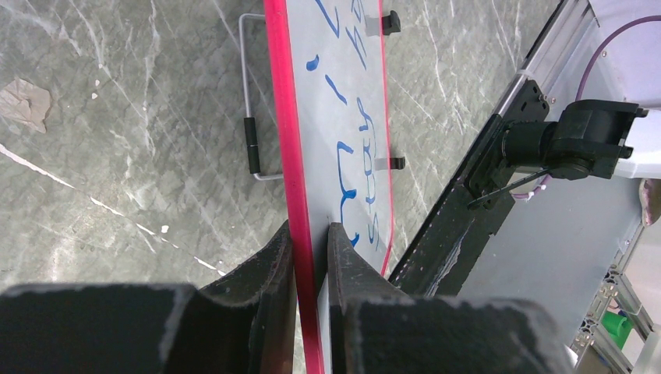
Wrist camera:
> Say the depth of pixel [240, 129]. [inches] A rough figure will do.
13
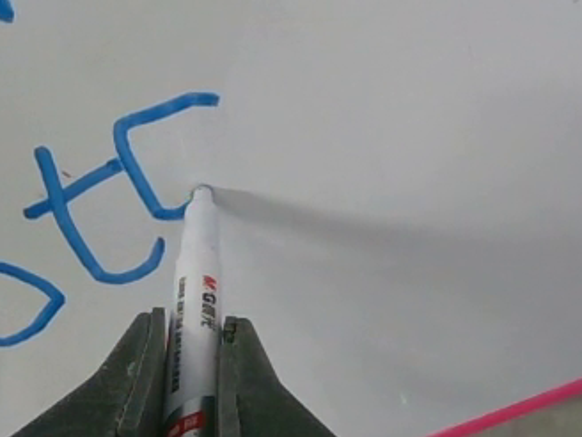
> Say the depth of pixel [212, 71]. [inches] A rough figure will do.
7
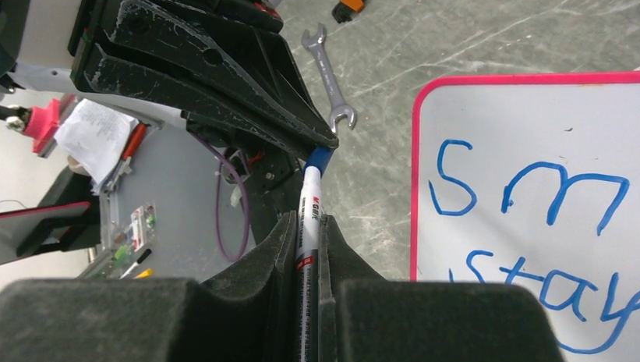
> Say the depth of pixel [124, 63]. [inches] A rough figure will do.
6
